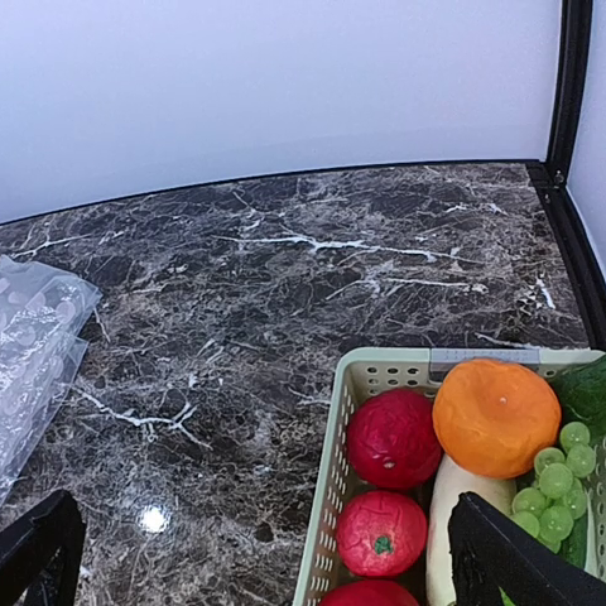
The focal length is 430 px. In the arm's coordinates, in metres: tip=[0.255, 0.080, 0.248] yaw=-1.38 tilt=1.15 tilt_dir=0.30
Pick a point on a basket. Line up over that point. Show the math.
Basket: pixel (370, 371)
Going straight down, the gripper lands at: (347, 573)
Gap right in the picture: about 0.033 m
Gap up in the picture: about 0.135 m
Picture right, in the arm's axes = (cos(yaw), sin(yaw)) = (cos(-1.38), sin(-1.38)) = (0.190, -0.982)
Picture up, in the arm's axes = (-sin(yaw), cos(yaw)) = (0.982, 0.190)
Move = gap right * picture right + gap up * picture up = 0.033 * (0.190, -0.982) + 0.135 * (0.982, 0.190) = (0.139, -0.007) m
Target = tip + move = (0.255, 0.080) + (0.139, -0.007) = (0.394, 0.073) m
Distance to move = sqrt(0.139^2 + (-0.007)^2) = 0.139 m
Lined up already (within 0.02 m)? 0.139 >= 0.02, so no
